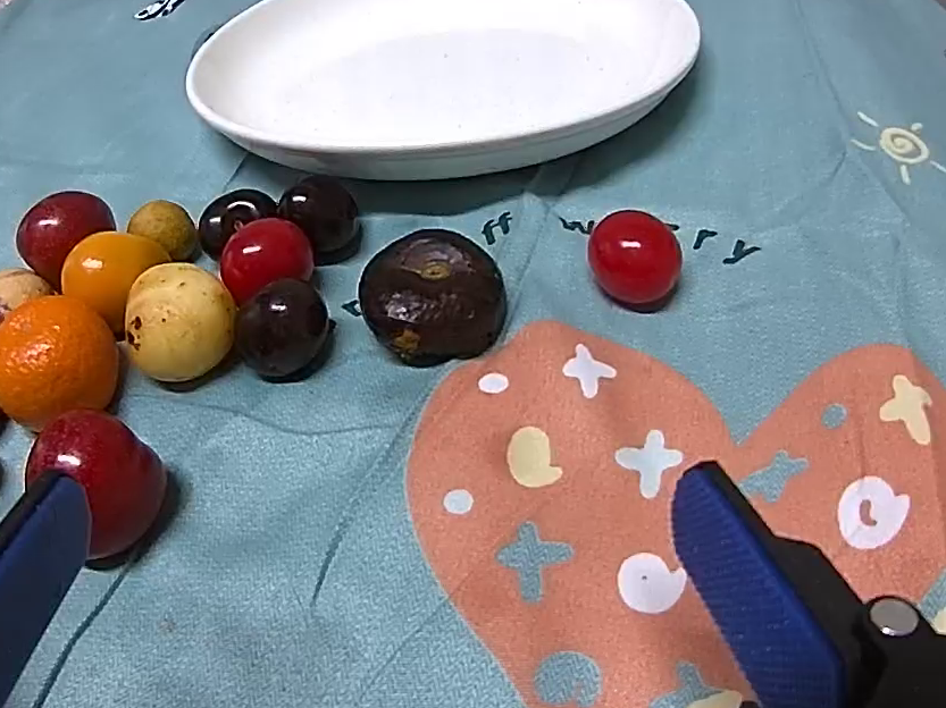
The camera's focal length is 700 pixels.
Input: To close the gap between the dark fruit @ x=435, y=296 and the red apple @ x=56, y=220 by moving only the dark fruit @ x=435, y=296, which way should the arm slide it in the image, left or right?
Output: left
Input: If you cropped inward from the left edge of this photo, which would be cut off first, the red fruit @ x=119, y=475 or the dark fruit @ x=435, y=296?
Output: the red fruit
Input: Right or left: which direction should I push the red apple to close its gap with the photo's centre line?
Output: right
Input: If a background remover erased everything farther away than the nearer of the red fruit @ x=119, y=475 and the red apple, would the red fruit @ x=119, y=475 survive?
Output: yes
